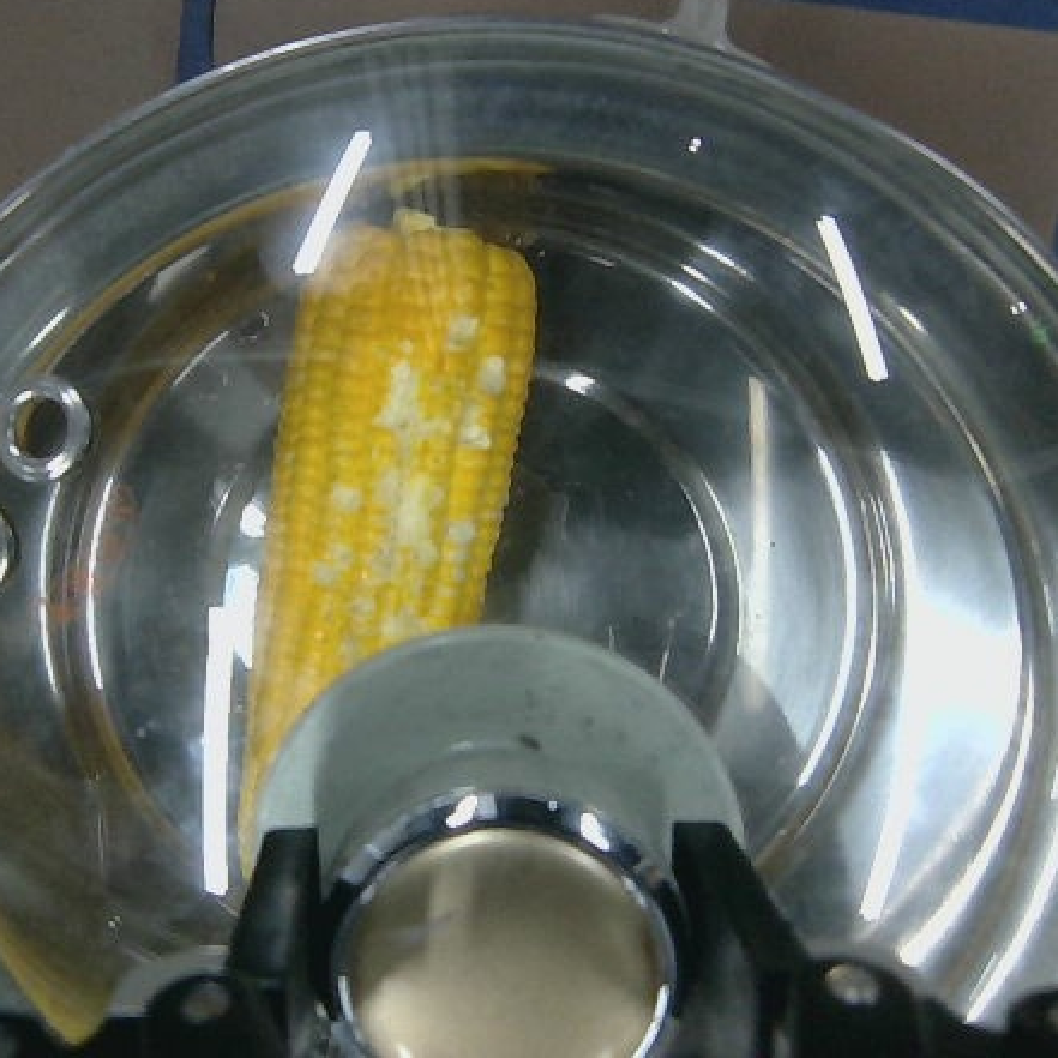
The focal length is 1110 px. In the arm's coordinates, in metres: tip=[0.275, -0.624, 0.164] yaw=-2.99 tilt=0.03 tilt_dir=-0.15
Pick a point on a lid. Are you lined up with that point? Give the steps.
Lid: at (838, 476)
Where the gripper would land: (498, 886)
Gap right in the image ≈ 0.080 m
Gap up in the image ≈ 0.049 m
Image right, in the arm's axes = (cos(yaw), sin(yaw)) = (cos(-2.99), sin(-2.99)) = (-0.989, -0.151)
Image up, in the arm's axes = (-sin(yaw), cos(yaw)) = (0.151, -0.989)
Move = gap right × image right + gap up × image up = 0.080 × (-0.989, -0.151) + 0.049 × (0.151, -0.989) = (-0.072, -0.061) m
New position = tip + move = (0.275, -0.624) + (-0.072, -0.061) = (0.203, -0.685) m
Distance to move = √((-0.072)² + (-0.061)²) = 0.094 m
Lined up (within 0.02 m)? 0.094 ≥ 0.02, so no
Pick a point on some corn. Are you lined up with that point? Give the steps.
Corn: at (413, 349)
Where the gripper would land: (498, 886)
Gap right in the image ≈ -0.013 m
Gap up in the image ≈ 0.079 m
Image right, in the arm's axes = (cos(yaw), sin(yaw)) = (cos(-2.99), sin(-2.99)) = (-0.989, -0.151)
Image up, in the arm's axes = (-sin(yaw), cos(yaw)) = (0.151, -0.989)
Move = gap right × image right + gap up × image up = -0.013 × (-0.989, -0.151) + 0.079 × (0.151, -0.989) = (0.025, -0.076) m
New position = tip + move = (0.275, -0.624) + (0.025, -0.076) = (0.300, -0.700) m
Distance to move = √(0.025² + (-0.076)²) = 0.080 m
Lined up (within 0.02 m)? 0.080 ≥ 0.02, so no
